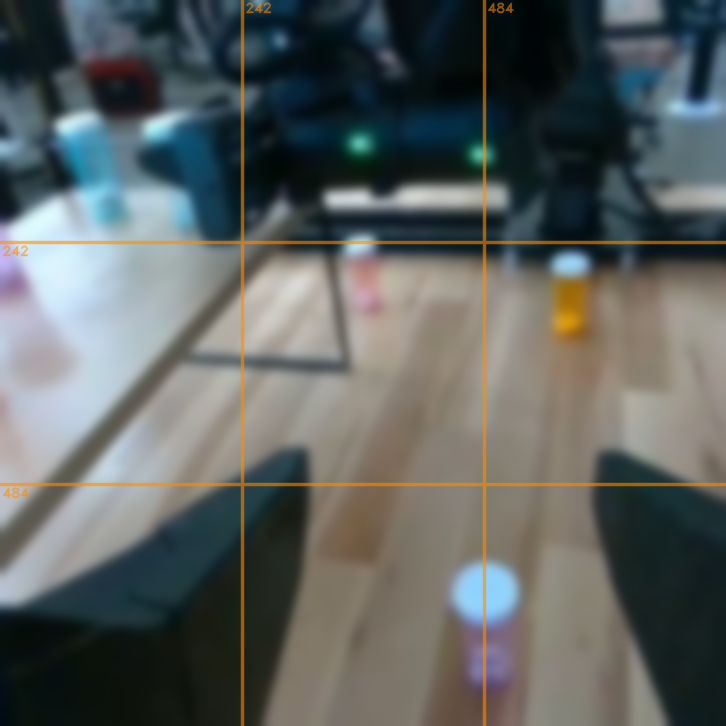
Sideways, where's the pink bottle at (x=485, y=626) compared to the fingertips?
right: 0.9 in
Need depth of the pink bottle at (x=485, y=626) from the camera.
10.5 in
